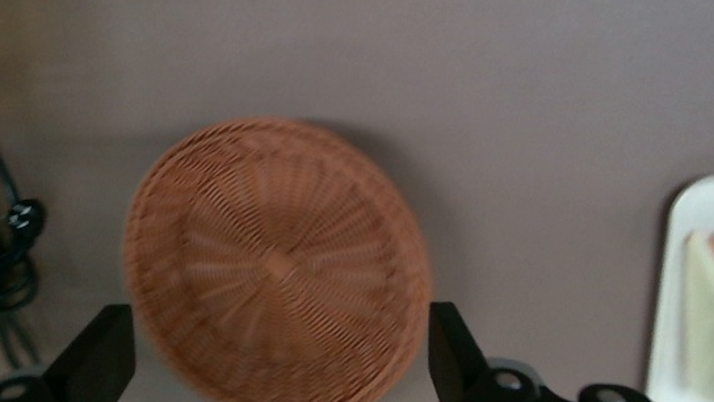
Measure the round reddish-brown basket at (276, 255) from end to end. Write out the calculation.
Physical size ≈ 29.0 cm
Endpoints: (164, 156), (392, 384)
Apparent size = sqrt((392 - 164)^2 + (384 - 156)^2) = 322 px
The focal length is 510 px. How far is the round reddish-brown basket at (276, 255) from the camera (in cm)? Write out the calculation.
Depth = focal length * physical size / apparent size = 510 * 29.0 / 322 = 45.9 cm
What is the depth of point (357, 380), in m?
0.470
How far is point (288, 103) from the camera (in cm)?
48.7
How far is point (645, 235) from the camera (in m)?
0.435
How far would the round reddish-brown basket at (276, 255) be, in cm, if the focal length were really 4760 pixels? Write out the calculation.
Depth = focal length * physical size / apparent size = 4760 * 29.0 / 322 = 428.7 cm
